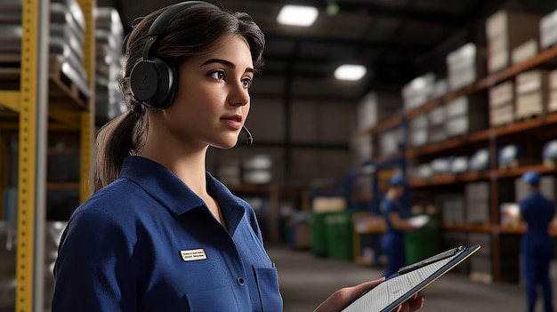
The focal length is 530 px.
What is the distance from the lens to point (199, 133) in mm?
1095

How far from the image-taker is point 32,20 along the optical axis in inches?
88.4

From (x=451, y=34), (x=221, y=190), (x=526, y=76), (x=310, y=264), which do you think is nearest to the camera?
(x=221, y=190)

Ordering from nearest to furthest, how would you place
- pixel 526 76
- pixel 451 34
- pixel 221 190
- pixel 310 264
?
1. pixel 221 190
2. pixel 526 76
3. pixel 310 264
4. pixel 451 34

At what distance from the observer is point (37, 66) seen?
2.24m

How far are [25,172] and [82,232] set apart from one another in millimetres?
1500

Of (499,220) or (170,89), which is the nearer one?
(170,89)

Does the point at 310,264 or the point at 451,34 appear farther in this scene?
the point at 451,34

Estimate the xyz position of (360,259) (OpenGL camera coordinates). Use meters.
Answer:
(1.84, -2.31, -11.95)

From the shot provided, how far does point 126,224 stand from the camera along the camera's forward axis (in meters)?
0.93

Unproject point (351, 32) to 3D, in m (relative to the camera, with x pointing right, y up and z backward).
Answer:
(2.19, 3.68, -15.89)

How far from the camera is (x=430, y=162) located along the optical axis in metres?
12.1

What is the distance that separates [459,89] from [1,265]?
8.47m

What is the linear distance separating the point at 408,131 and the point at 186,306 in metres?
11.1

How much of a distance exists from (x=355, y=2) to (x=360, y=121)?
315 cm

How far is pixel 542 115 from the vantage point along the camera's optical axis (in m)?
7.30

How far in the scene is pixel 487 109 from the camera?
9.23m

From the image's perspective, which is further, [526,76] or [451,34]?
[451,34]

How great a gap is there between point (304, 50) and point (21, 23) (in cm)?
1564

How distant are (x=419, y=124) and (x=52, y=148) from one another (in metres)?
7.76

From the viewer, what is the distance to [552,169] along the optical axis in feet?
23.7

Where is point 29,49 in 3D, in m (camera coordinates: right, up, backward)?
(-1.05, 0.45, -2.24)

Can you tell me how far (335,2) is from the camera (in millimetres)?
12438
